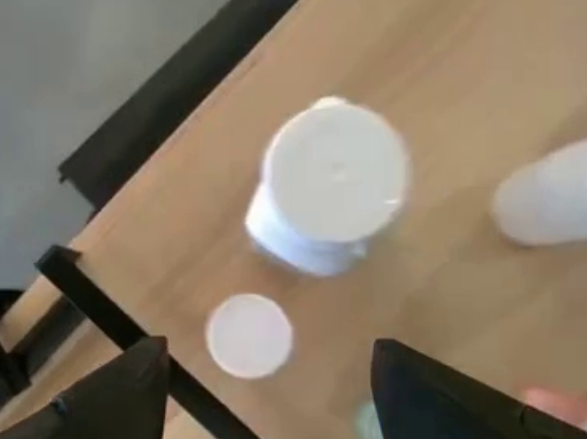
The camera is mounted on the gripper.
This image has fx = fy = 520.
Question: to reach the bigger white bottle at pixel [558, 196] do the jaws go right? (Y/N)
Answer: Y.

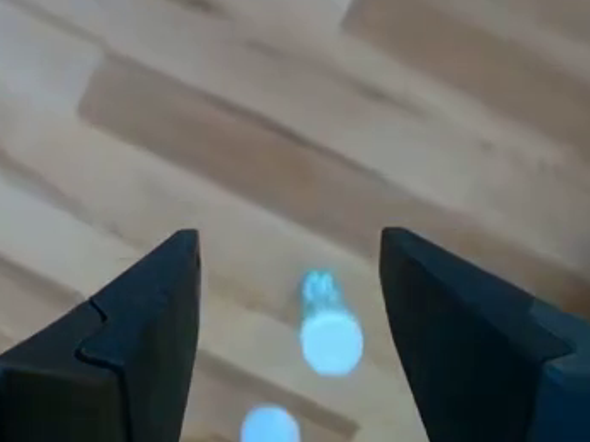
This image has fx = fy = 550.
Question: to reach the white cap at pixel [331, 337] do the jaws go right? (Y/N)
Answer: Y.

